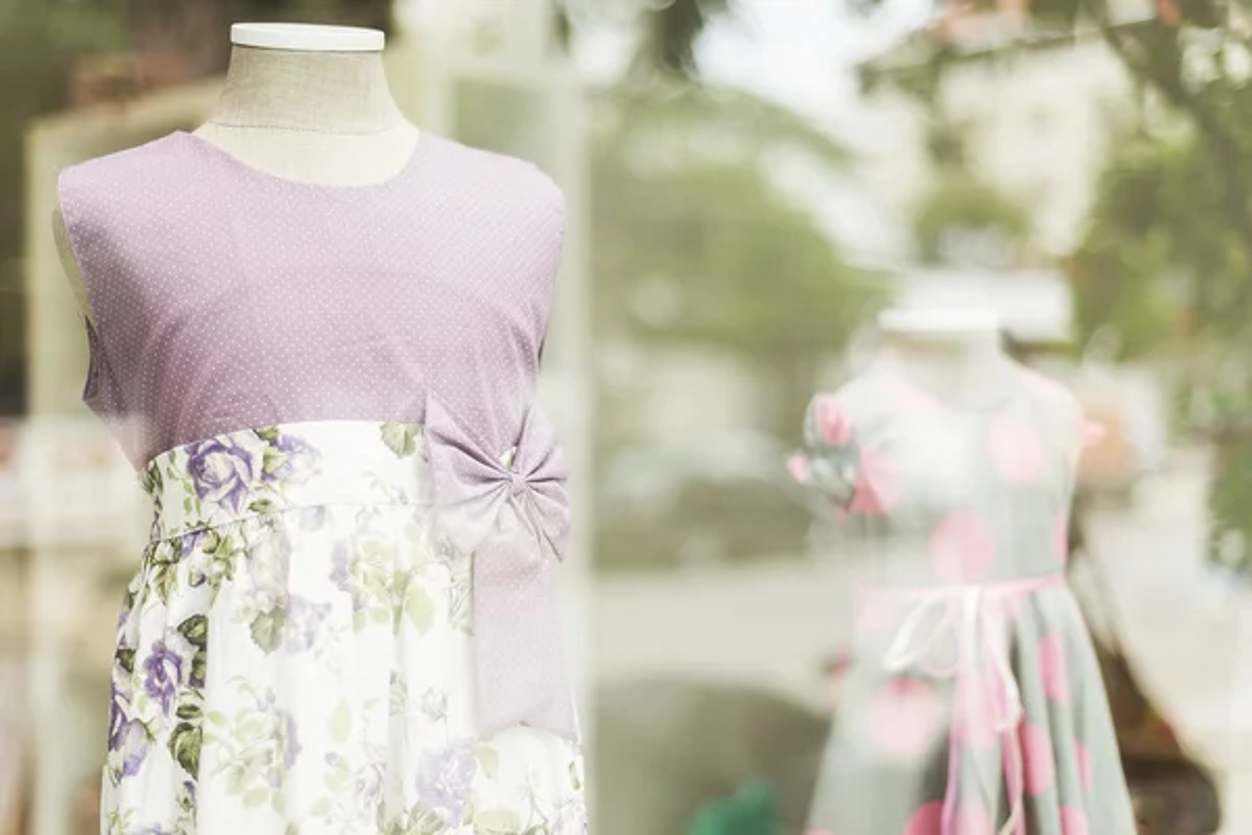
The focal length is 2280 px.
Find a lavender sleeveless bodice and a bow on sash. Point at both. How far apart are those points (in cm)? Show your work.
Lavender sleeveless bodice: pixel (349, 345), depth: about 125.1 cm
Bow on sash: pixel (510, 564), depth: about 128.0 cm
Difference in the image plane: about 15.0 cm
Depth difference = 128.0 - 125.1 = 2.9 cm
Distance = sqrt(difference in the image plane^2 + depth difference^2) = sqrt(15.0^2 + 2.9^2) = 15.3 cm
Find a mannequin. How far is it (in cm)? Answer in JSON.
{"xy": [299, 111], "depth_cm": 128.0}
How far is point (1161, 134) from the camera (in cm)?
165.5
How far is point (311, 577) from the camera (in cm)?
123.3
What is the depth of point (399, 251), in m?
1.268
